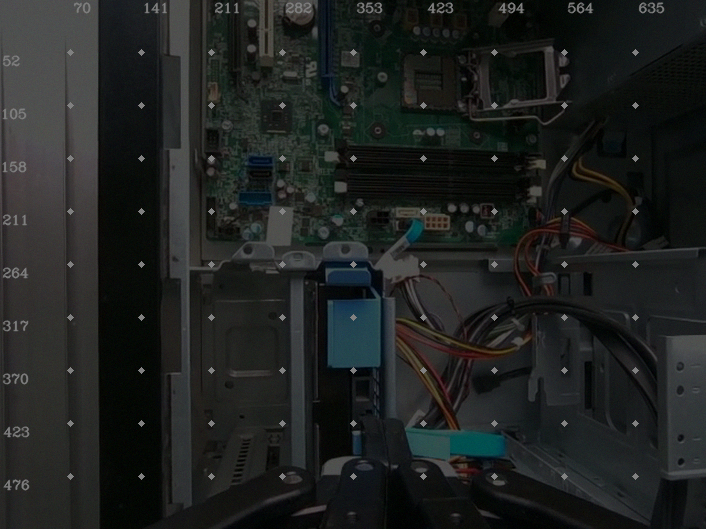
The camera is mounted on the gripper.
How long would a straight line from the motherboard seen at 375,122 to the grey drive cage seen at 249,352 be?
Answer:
They're about 188 millimetres apart.
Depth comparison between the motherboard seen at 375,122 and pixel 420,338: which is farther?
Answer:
The motherboard seen at 375,122.
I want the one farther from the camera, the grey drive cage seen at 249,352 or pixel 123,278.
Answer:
The more distant is the grey drive cage seen at 249,352.
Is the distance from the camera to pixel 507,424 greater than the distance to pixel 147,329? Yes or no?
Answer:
yes
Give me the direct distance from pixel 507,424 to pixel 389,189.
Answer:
Estimated: 205 millimetres.
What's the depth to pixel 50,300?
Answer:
295 millimetres from the camera.
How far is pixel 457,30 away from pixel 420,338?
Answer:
Best guess: 228 millimetres.
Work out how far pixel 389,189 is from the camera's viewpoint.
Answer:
Roughly 306 millimetres from the viewpoint.
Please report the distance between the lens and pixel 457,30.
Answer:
That's 318 millimetres.
